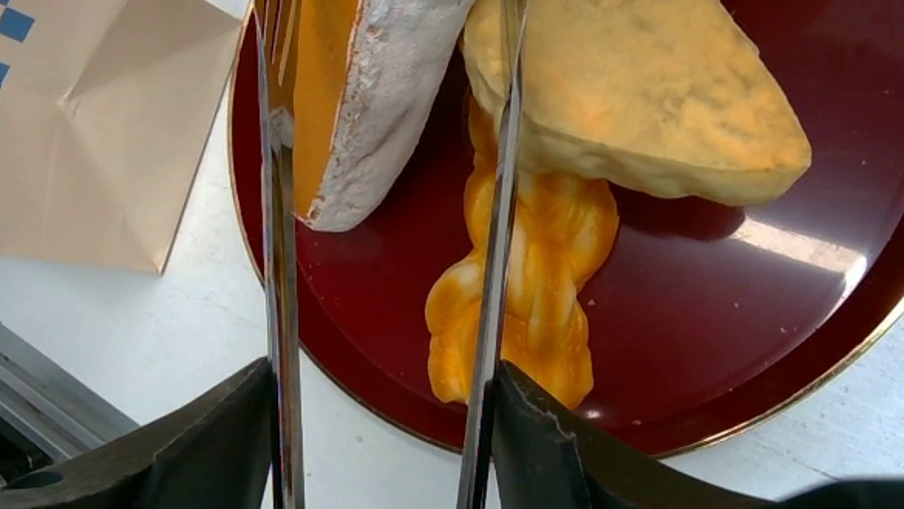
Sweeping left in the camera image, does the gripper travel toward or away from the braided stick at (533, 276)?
Away from
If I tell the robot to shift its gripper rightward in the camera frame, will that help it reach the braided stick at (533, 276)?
Yes
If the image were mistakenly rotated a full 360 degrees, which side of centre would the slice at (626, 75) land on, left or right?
Right
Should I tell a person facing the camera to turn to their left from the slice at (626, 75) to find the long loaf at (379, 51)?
No
